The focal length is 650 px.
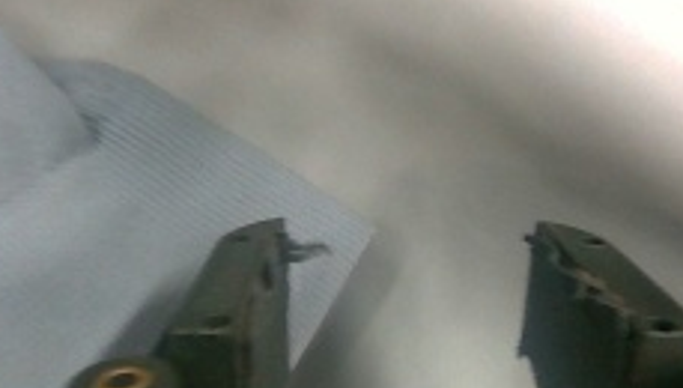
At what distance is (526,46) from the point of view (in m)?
0.219

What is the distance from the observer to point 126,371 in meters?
0.069

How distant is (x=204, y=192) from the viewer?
0.150 metres

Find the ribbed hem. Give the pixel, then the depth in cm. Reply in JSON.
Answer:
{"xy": [165, 240], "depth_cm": 13.7}

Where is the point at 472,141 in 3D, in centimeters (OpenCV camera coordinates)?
(3.8, -1.5, 18.9)

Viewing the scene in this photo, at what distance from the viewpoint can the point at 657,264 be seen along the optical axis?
18.3 centimetres

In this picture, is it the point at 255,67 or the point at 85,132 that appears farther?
the point at 255,67

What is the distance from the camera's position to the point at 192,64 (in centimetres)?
17.7

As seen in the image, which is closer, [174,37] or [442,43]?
[174,37]

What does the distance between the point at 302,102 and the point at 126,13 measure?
53mm

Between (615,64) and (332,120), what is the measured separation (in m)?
0.112

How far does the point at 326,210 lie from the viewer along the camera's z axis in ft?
0.529

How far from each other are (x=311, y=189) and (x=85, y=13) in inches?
3.05

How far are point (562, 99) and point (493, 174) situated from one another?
0.045m

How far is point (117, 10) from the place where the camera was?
18.0 cm

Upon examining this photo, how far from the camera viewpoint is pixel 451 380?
147 millimetres

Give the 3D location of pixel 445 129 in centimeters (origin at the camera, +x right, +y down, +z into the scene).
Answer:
(3.0, -1.8, 18.9)

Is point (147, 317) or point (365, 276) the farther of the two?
point (365, 276)
